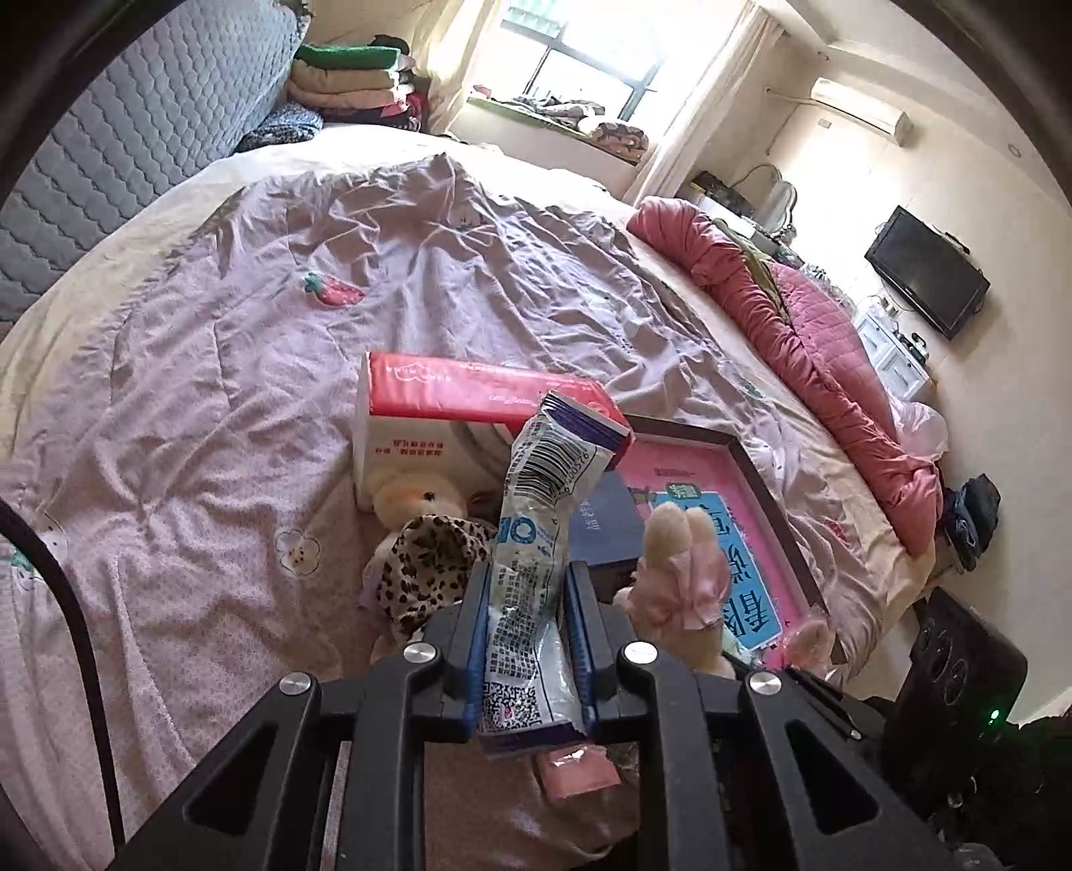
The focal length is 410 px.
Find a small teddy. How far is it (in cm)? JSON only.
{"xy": [679, 593], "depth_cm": 15.7}
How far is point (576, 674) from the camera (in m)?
0.087
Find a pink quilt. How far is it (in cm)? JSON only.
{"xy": [675, 228], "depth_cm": 100.3}
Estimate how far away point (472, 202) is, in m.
0.598
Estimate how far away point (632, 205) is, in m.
2.556
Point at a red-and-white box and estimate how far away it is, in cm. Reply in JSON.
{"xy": [452, 419], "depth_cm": 22.0}
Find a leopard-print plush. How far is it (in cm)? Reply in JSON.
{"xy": [433, 555], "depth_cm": 18.6}
